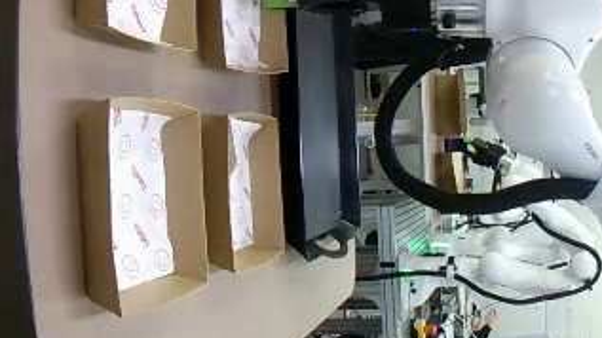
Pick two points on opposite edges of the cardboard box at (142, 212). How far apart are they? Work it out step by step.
Actual size ≈ 15.3 cm
Opposite edges: (137, 100), (148, 309)
Size in pixels = √((148 - 137)² + (309 - 100)²) = 209 px
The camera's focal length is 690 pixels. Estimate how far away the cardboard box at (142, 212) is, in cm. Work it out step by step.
Distance = focal length · actual size / size in pixels = 690 · 15.3 / 209 = 50.5 cm
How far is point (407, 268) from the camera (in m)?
2.577
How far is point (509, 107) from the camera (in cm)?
63.0
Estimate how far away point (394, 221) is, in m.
2.721
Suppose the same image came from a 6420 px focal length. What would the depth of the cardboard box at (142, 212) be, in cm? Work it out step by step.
Distance = focal length · actual size / size in pixels = 6420 · 15.3 / 209 = 470.0 cm
